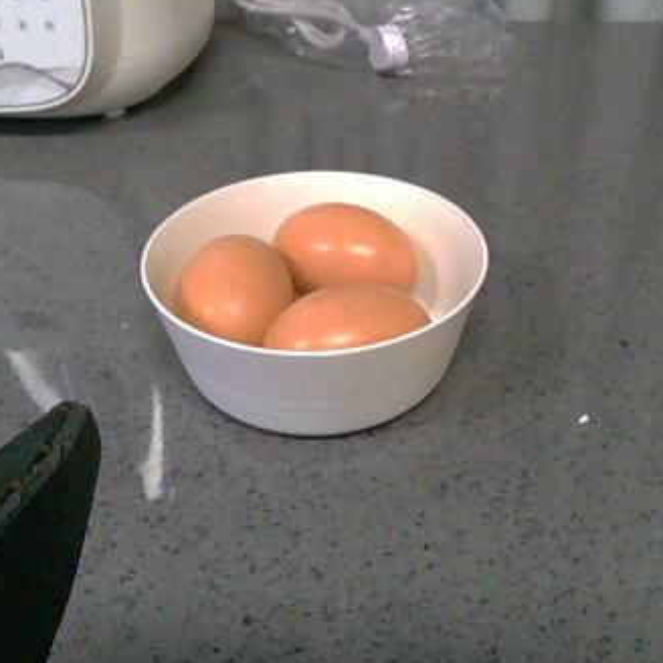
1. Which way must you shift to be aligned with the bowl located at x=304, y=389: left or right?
left
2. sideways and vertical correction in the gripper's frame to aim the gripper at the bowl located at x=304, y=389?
left 2.1 cm / down 8.6 cm
